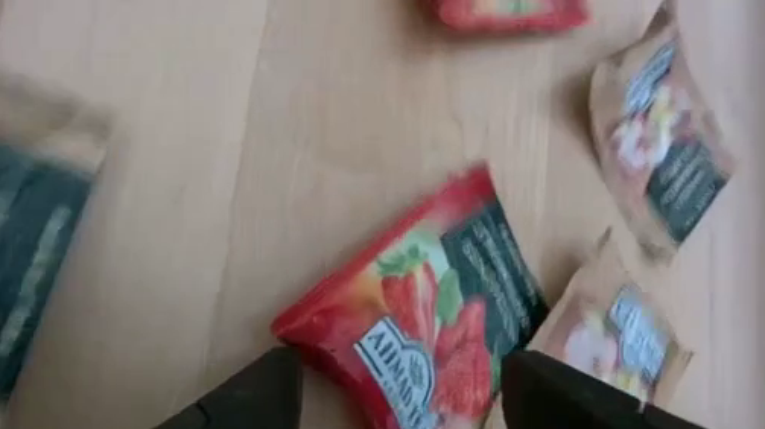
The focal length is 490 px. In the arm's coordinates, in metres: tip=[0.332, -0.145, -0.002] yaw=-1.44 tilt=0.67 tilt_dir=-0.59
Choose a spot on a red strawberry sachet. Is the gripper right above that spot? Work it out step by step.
Red strawberry sachet: at (425, 343)
Going straight down, the gripper lands at: (400, 359)
Error right in the picture ≈ 0.004 m
Error up in the picture ≈ 0.003 m
Picture right, in the arm's axes = (cos(yaw), sin(yaw)) = (cos(-1.44), sin(-1.44)) = (0.130, -0.991)
Picture up, in the arm's axes = (-sin(yaw), cos(yaw)) = (0.991, 0.130)
Move = error right × picture right + error up × picture up = 0.004 × (0.130, -0.991) + 0.003 × (0.991, 0.130) = (0.003, -0.004) m
Target = tip + move = (0.332, -0.145) + (0.003, -0.004) = (0.335, -0.149) m
Length of the move = √(0.003² + (-0.004)²) = 0.005 m
Lined up (within 0.02 m)? 0.005 < 0.02, so yes
